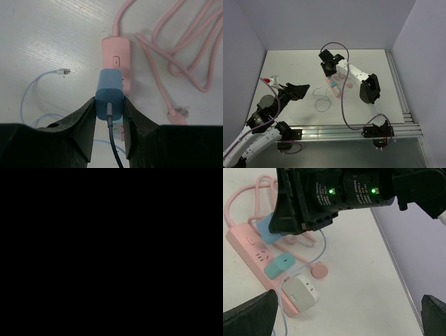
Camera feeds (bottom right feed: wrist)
(1) how far ahead along the gripper direction is the teal plug at (280, 264)
I need it in centimetres.
Solution: 20.6 cm
(2) Should the end effector go left or right so it's aligned with the strip at (251, 245)?
Solution: left
(3) Operator check: the white adapter at (301, 292) left or right of TCP?
Solution: left
(4) If the end effector travels 8 cm straight along where it's pointed, does it stop short of the white adapter at (301, 292)? Write 1 for yes and 0 for no.
Solution: 1
